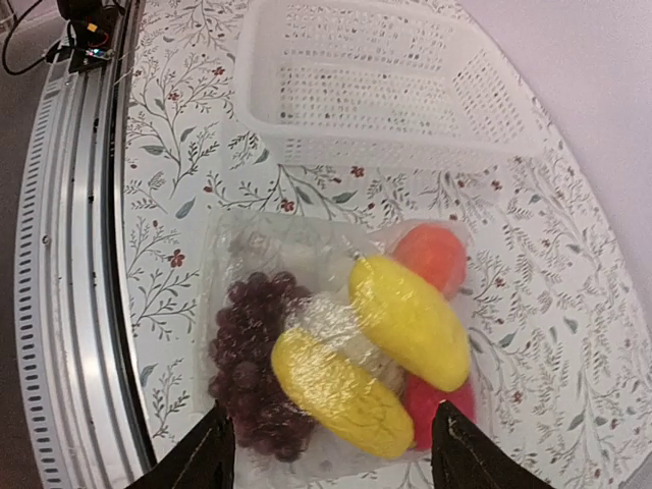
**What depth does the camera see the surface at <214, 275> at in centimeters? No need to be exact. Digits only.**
33

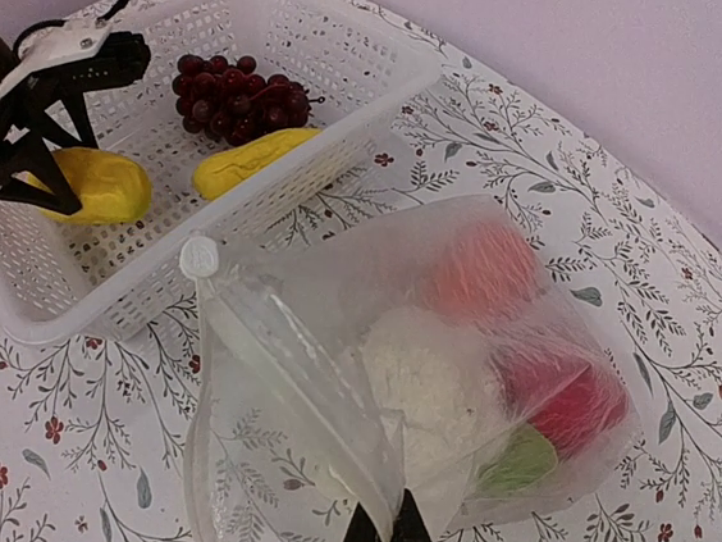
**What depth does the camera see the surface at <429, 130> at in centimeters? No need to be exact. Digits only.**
42

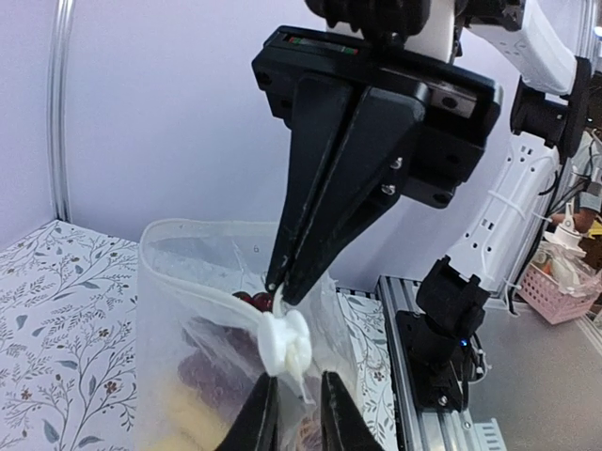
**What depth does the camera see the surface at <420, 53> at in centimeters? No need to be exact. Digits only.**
11

